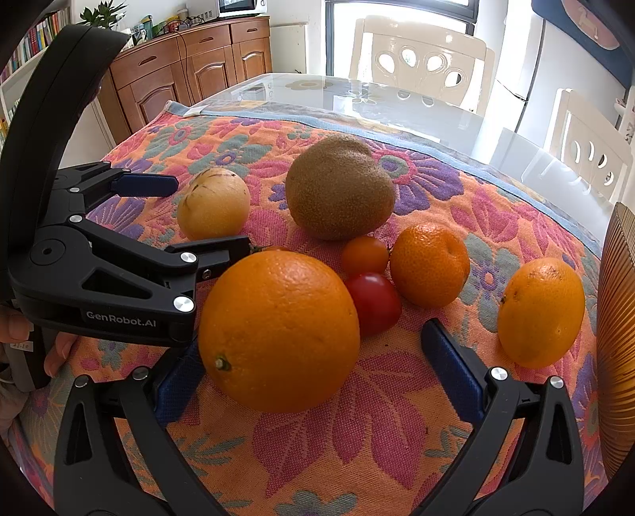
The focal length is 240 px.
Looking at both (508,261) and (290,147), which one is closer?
(508,261)

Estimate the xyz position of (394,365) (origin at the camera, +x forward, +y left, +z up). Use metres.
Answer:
(0.100, -0.035, -0.050)

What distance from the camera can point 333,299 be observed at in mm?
72

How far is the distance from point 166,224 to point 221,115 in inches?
7.86

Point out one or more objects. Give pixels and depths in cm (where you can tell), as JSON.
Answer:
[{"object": "cloth", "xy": [357, 436], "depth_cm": 8.1}, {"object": "bowl", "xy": [619, 317]}]

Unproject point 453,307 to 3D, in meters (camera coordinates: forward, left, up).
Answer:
(0.115, -0.073, -0.028)

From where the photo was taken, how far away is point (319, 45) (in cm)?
129.5

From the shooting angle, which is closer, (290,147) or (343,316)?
(343,316)

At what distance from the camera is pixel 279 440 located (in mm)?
81

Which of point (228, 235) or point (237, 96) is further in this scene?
point (237, 96)

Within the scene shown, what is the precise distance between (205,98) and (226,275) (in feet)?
4.77

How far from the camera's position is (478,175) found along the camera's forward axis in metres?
0.18

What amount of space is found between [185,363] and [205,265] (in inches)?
1.73

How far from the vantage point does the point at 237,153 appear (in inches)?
7.90

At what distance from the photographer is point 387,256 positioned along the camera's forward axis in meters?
0.12

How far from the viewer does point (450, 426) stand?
0.08 metres

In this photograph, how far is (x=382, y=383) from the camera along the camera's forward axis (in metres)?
0.10
